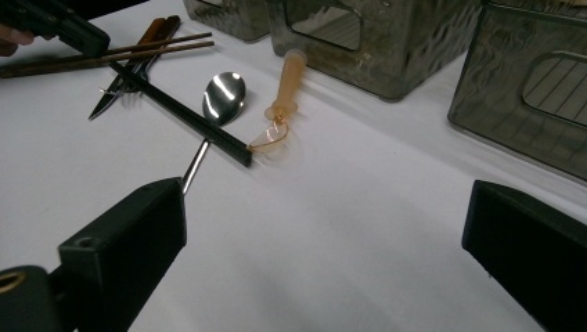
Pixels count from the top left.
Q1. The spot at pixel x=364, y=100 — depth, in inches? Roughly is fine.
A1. Approx. 9 inches

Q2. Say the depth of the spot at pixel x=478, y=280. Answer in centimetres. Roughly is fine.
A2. Approx. 13 centimetres

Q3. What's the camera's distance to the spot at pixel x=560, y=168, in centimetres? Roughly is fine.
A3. Approx. 17 centimetres

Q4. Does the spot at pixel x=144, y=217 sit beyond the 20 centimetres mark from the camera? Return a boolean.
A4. False

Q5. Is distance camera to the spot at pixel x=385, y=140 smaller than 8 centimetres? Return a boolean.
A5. False

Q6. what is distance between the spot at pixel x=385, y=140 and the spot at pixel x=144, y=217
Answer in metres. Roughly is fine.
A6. Approx. 0.17 metres

